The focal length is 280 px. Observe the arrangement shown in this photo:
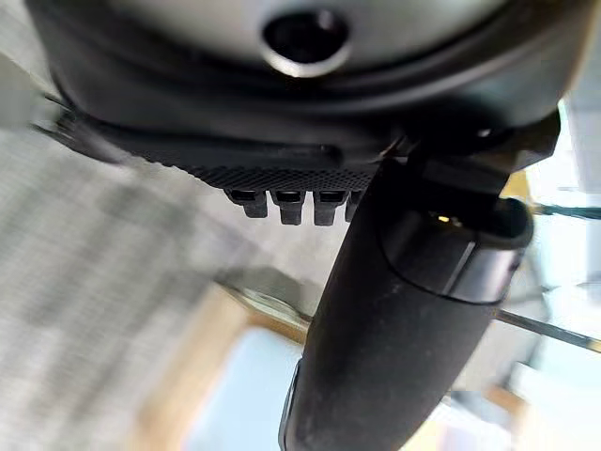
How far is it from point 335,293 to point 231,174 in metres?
0.048

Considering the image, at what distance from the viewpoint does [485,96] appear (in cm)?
4.8

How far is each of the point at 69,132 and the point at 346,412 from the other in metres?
0.553

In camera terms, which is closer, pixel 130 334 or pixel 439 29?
pixel 439 29

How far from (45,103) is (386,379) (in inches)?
22.22

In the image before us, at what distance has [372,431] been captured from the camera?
0.234 ft

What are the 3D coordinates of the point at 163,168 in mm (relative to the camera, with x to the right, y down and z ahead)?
(-287, -130, 545)

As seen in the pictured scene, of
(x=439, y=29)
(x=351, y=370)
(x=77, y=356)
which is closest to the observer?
(x=439, y=29)

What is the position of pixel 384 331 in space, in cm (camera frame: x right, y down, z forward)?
(1.5, 2.0, 6.0)

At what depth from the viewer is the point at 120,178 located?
1.678ft

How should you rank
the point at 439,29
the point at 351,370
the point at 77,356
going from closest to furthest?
the point at 439,29 < the point at 351,370 < the point at 77,356

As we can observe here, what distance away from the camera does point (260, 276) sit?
0.685m

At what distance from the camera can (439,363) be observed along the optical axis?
62mm

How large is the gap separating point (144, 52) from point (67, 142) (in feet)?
1.764

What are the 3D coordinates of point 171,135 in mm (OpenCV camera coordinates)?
(-30, -21, 60)

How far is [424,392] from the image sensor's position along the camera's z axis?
0.215ft

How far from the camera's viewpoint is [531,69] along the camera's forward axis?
46mm

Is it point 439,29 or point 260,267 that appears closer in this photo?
point 439,29

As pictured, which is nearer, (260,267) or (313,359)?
(313,359)

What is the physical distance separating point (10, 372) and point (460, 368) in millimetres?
719

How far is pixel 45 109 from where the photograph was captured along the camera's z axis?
40.2 cm

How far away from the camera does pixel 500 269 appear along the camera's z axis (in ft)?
0.175

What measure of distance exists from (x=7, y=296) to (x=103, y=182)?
0.239 metres
